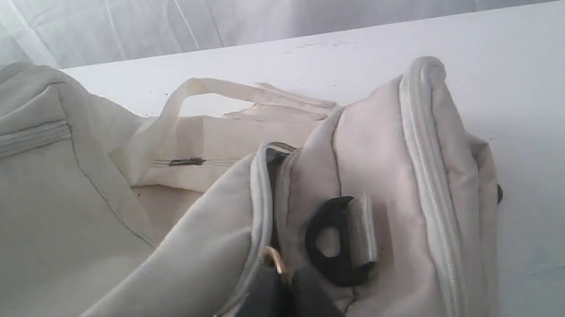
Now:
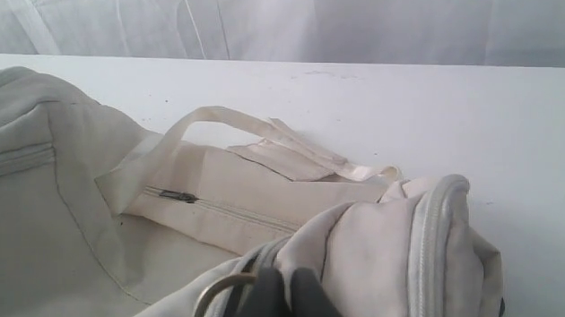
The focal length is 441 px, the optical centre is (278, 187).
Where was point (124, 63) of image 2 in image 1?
[123, 66]
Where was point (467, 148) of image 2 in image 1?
[458, 85]
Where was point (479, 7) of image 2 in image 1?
out of view
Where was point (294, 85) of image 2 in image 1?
[286, 58]
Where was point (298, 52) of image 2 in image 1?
[288, 31]
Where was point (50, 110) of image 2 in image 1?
[60, 90]
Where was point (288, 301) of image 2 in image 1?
on the gripper
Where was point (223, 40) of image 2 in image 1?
[214, 31]
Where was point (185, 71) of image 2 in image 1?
[181, 63]
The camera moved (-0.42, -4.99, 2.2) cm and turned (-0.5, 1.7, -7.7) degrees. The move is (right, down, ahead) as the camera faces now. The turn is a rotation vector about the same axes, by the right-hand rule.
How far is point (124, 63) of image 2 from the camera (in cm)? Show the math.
Match in image 1: (123, 66)
Lens distortion: small
Corrected for the turn = (123, 66) rotated by (0.5, -1.7, 7.7) degrees = (126, 40)
Shift in y = 40 - 63 = -23 px
Pixels from centre = 40 - 187 = -147 px
Depth = (focal length · move down - pixels from centre · move ahead) / shift = (441 · (-4.99) - (-147) · 2.2) / (-23) = (-2200.59 - (-323.4)) / (-23) = -1877.19 / (-23) = 81.6 cm
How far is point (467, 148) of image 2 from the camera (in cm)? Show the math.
Match in image 1: (458, 85)
Lens distortion: small
Corrected for the turn = (458, 85) rotated by (0.5, -1.7, 7.7) degrees = (455, 106)
Shift in y = 106 - 148 = -42 px
Pixels from centre = 106 - 187 = -81 px
Depth = (focal length · move down - pixels from centre · move ahead) / shift = (441 · (-4.99) - (-81) · 2.2) / (-42) = (-2200.59 - (-178.2)) / (-42) = -2022.39 / (-42) = 48.2 cm
